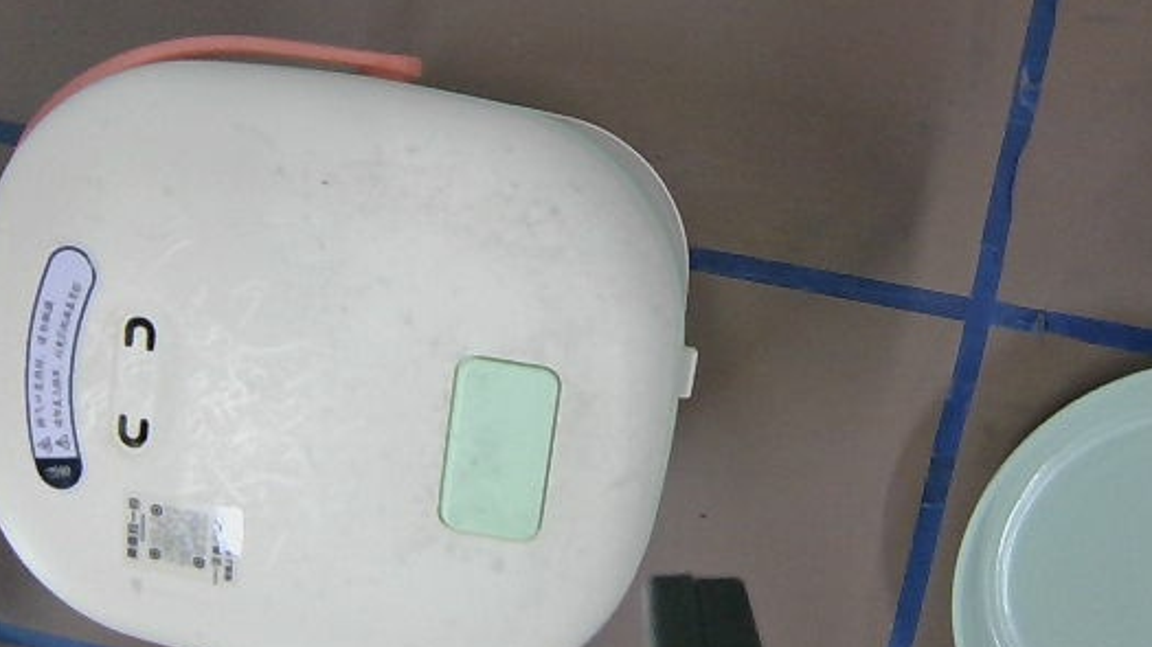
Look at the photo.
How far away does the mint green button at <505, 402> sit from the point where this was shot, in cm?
Around 24.6cm.
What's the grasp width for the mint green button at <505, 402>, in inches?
The mint green button at <505, 402>: about 1.0in.
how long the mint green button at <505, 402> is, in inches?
It's 1.7in long.
